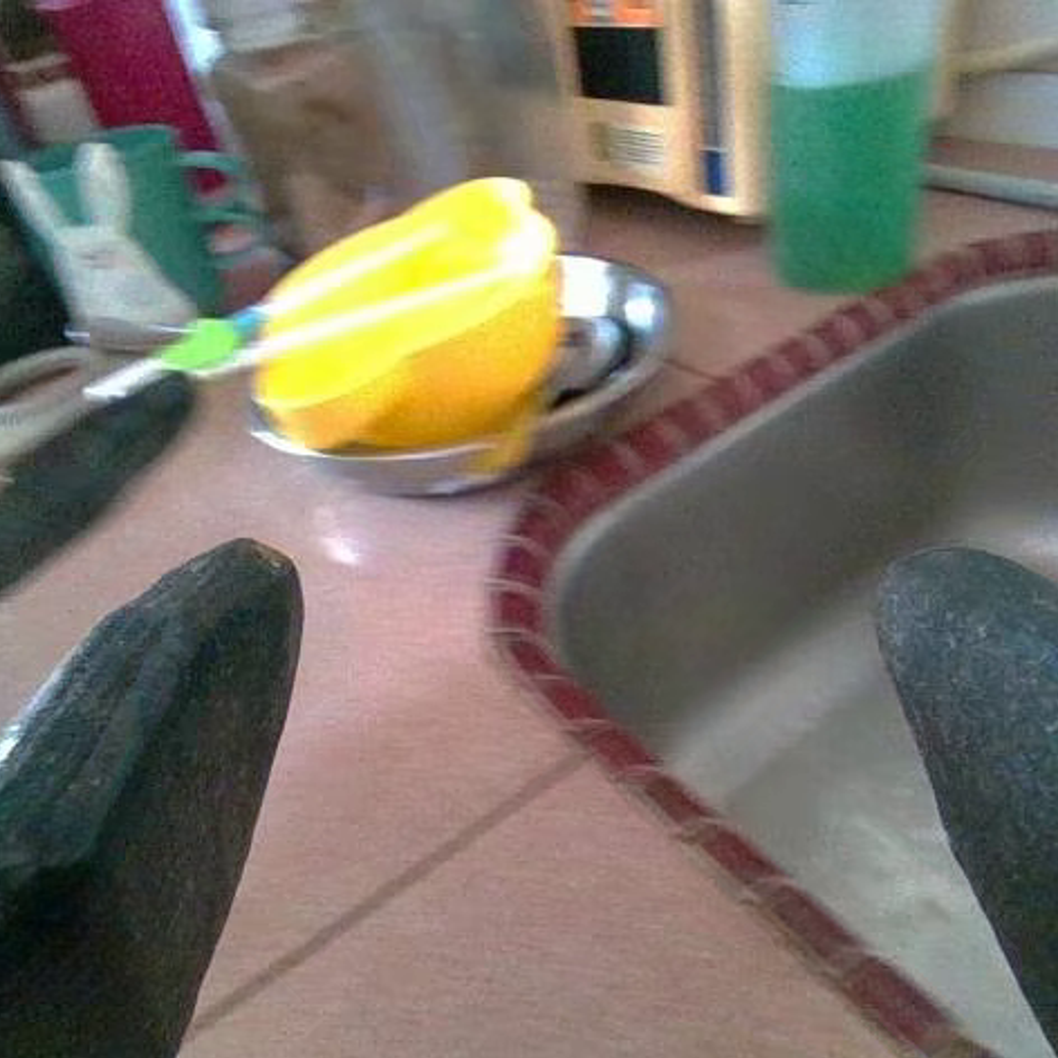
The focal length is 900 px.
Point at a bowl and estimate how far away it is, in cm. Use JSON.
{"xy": [433, 326], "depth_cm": 29.1}
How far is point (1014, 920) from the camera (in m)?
0.077
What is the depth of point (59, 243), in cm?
41.8
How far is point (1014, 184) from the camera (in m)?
0.408
